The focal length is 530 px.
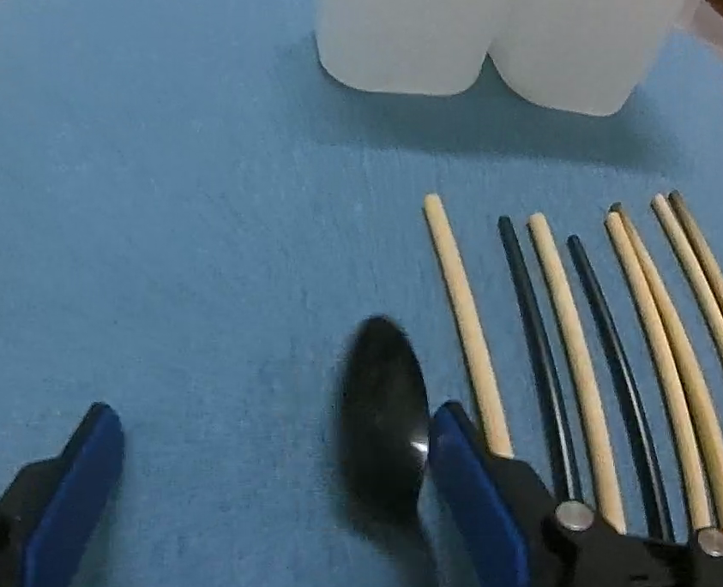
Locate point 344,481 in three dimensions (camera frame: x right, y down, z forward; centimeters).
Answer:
(-0.3, 4.4, 11.9)

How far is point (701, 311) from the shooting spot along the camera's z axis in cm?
16.4

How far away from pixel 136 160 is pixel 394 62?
0.329 ft

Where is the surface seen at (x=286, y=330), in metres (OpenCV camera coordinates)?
(-0.020, 0.010, 0.138)

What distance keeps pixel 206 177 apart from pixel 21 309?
0.07m

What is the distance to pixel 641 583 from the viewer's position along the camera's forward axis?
0.224 feet

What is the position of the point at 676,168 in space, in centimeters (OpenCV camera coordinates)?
(14.7, -5.5, 20.6)

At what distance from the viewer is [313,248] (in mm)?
153

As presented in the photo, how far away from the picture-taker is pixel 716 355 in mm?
155

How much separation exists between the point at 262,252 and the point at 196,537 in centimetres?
8.1

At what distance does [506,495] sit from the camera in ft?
0.28

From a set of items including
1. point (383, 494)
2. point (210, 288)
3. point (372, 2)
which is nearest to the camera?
point (383, 494)

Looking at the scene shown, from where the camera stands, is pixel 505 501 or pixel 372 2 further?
pixel 372 2

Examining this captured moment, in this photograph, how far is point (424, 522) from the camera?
117 millimetres

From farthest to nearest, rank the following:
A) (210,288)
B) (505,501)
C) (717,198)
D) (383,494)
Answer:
1. (717,198)
2. (210,288)
3. (383,494)
4. (505,501)

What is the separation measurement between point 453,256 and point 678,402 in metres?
0.09

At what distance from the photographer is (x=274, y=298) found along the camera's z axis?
0.468 feet

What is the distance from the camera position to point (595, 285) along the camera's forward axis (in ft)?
0.52

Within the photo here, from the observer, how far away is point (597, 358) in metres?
0.15

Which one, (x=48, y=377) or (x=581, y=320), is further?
(x=581, y=320)

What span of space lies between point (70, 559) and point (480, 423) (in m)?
0.10

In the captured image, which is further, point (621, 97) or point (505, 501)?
point (621, 97)

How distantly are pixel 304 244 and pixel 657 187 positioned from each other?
153 millimetres
